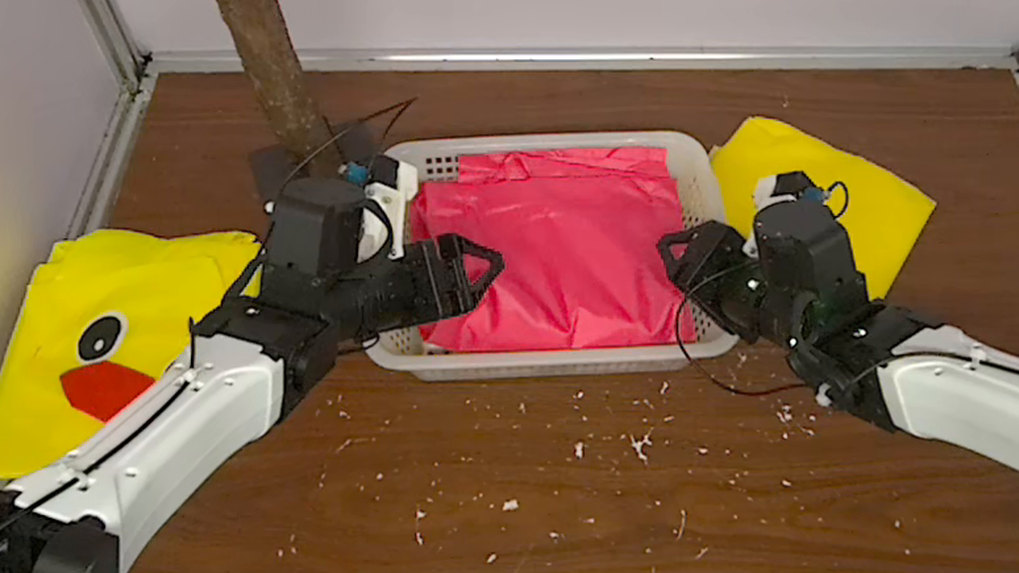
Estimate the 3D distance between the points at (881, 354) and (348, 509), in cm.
50.5
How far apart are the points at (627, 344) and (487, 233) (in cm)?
17.3
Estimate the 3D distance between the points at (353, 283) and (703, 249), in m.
0.296
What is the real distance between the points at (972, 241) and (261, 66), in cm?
79.4
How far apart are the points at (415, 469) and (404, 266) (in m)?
0.242
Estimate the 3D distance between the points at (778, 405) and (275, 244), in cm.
53.3
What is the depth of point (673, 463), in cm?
90.4
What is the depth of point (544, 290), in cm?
88.6
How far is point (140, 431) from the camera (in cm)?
52.1
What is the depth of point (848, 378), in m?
0.658
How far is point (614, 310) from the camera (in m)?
0.882
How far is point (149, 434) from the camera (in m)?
0.521
